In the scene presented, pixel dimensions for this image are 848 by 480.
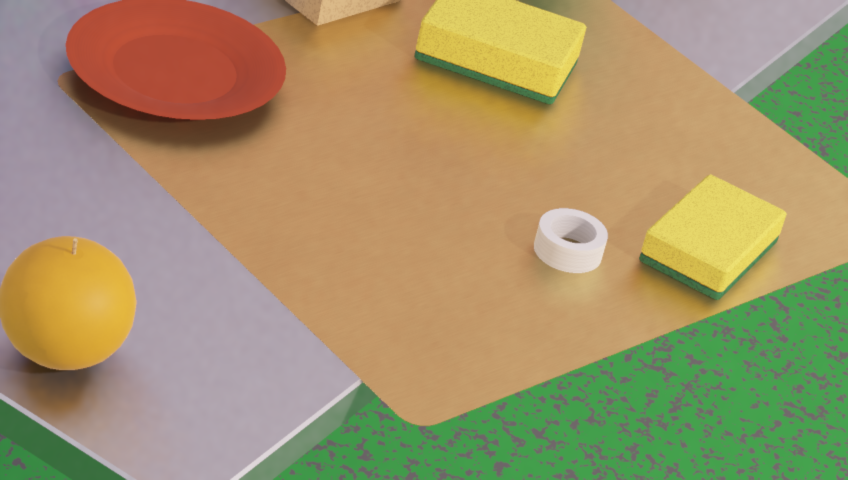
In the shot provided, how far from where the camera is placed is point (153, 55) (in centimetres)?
175.1

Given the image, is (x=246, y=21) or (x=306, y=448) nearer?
(x=306, y=448)

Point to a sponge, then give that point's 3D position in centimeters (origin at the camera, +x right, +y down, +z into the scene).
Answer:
[502,44], at (5.8, -14.4, 179.2)

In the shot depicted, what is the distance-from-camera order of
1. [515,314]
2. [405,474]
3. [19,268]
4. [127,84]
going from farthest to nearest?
[405,474] → [127,84] → [515,314] → [19,268]

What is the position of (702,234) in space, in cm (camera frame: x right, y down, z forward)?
(19.0, -0.4, 165.6)

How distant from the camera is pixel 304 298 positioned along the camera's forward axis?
5.124ft

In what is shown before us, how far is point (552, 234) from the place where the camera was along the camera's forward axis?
5.370ft

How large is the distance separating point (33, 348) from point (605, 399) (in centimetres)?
170.5

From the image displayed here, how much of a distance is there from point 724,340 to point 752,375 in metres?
0.073

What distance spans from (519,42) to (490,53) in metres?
0.023

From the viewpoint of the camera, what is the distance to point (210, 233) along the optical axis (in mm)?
1599

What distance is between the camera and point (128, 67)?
5.683 feet

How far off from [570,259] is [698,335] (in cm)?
160.3

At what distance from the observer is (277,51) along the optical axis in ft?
5.795

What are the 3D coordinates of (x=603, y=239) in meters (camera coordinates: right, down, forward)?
(0.121, 0.000, 1.643)

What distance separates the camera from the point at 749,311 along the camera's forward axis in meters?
3.274

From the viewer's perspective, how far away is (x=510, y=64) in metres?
1.795

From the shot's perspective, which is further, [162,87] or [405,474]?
[405,474]
